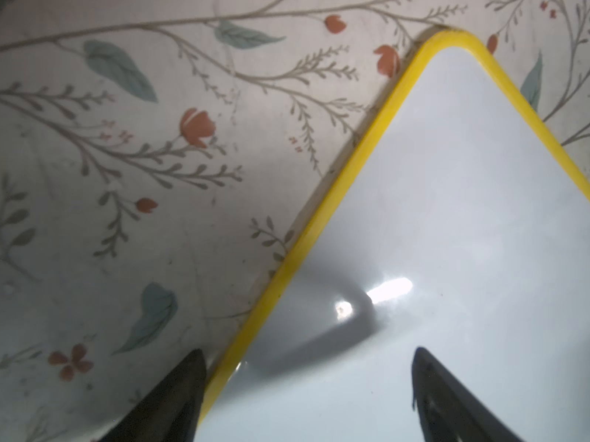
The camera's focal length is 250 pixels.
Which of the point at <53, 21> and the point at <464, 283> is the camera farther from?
point at <464, 283>
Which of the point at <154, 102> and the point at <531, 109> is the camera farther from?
point at <531, 109>
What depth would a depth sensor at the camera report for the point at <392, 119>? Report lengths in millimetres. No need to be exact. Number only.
99
